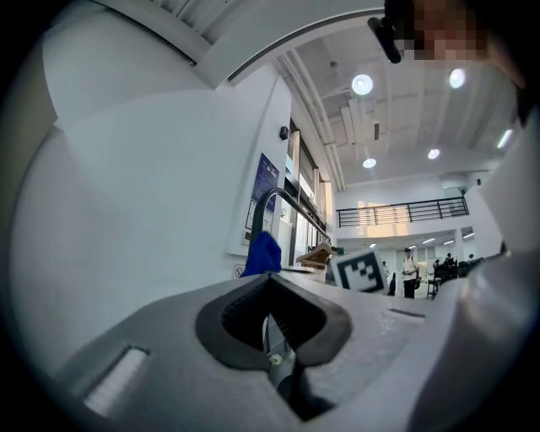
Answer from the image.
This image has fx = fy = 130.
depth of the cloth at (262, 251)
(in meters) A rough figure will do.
Depth: 0.22m.

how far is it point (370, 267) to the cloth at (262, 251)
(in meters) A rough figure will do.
About 0.17m apart.

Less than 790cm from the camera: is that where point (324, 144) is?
Yep

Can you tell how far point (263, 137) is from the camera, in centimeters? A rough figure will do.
Its depth is about 111cm.

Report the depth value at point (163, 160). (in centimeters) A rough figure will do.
It's 46cm away.

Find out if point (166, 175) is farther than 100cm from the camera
Nope

